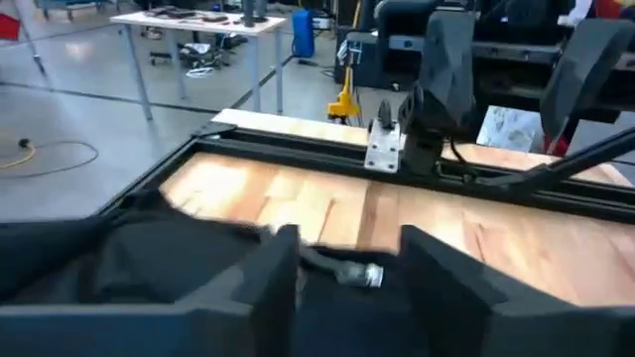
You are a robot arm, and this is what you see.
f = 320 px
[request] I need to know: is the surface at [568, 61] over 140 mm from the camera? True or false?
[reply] true
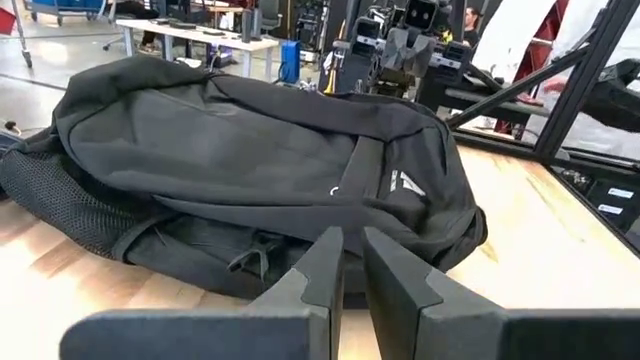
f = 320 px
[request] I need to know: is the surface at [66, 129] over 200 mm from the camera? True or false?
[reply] true
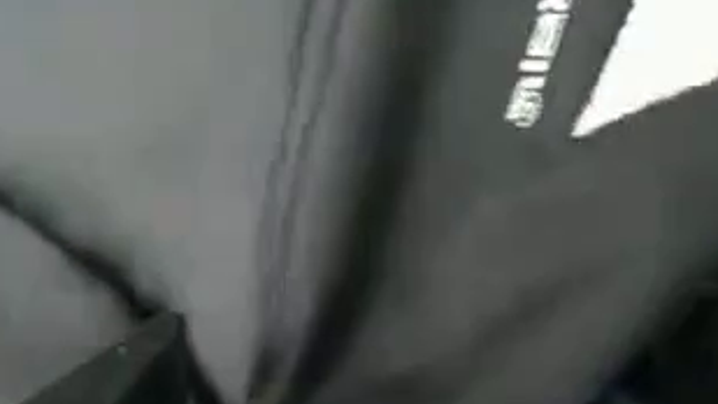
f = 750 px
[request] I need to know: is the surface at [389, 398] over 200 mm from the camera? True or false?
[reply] false
